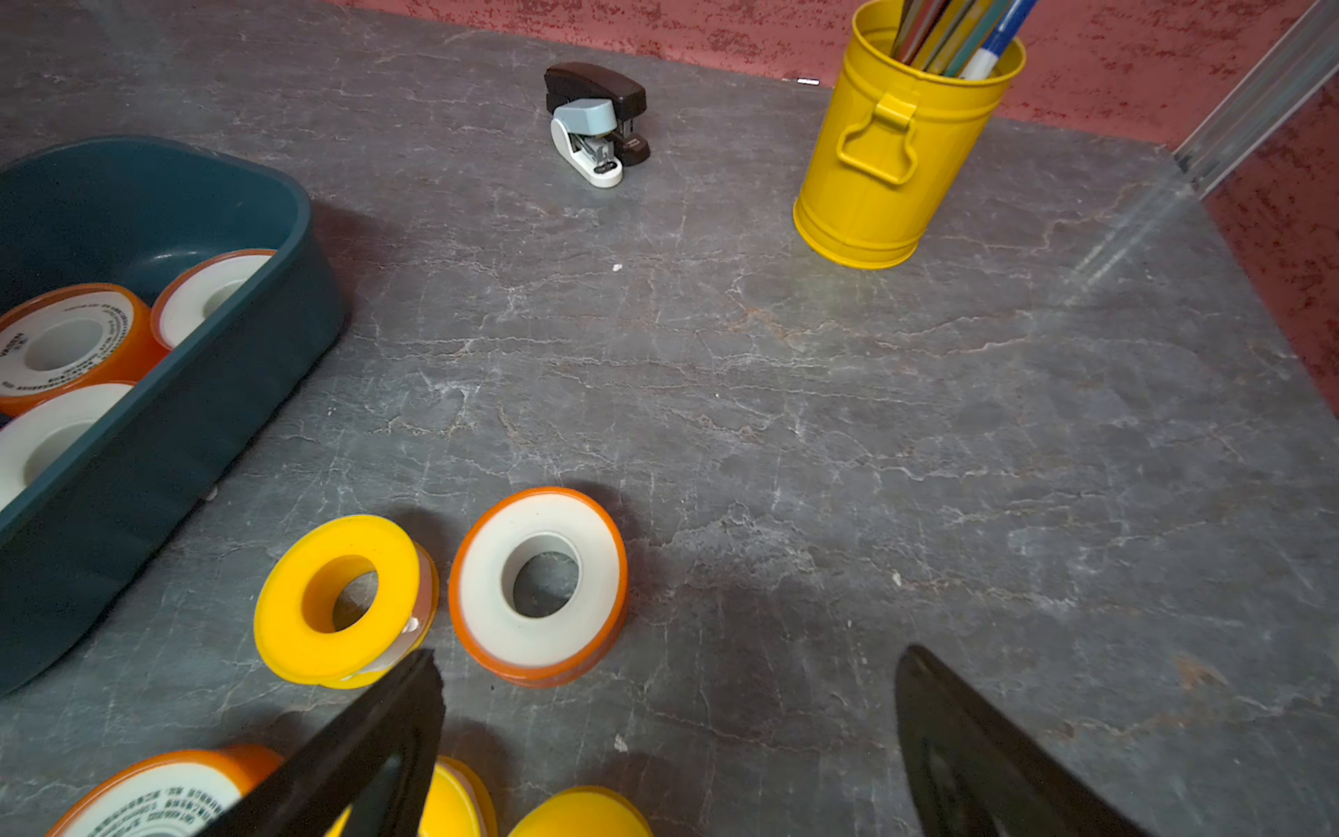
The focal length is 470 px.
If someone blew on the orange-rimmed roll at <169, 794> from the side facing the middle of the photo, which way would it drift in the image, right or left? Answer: left
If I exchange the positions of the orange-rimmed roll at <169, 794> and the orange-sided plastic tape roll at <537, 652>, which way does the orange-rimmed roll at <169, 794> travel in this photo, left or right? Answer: right
